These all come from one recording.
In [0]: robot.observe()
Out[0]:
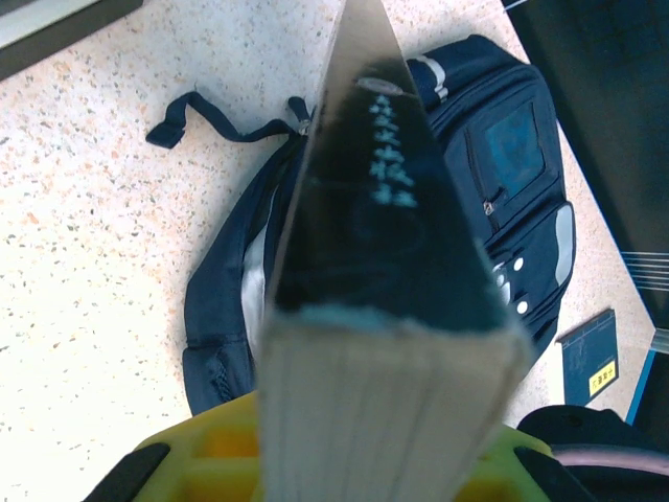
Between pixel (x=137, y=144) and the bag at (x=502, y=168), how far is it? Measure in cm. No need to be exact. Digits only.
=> 32
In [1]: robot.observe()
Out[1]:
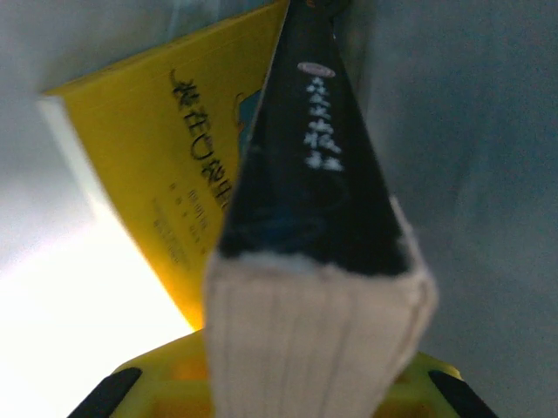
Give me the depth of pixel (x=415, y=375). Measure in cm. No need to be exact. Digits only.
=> 6
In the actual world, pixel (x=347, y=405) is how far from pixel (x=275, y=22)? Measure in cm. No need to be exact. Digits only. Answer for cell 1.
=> 16
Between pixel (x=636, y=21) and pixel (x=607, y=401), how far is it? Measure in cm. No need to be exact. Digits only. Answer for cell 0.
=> 61
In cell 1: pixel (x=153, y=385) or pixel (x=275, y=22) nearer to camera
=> pixel (x=153, y=385)
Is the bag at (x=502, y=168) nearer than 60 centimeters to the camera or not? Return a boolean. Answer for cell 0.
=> true
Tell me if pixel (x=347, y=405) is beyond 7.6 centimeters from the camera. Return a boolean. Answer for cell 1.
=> false
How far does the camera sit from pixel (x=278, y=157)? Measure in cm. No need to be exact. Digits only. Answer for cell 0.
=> 29
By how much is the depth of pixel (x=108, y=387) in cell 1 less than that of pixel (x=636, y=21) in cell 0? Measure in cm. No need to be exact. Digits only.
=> 39
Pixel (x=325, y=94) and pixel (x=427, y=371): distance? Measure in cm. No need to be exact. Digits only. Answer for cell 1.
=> 6
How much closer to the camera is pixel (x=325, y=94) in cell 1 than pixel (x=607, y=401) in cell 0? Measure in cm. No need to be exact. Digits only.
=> 64
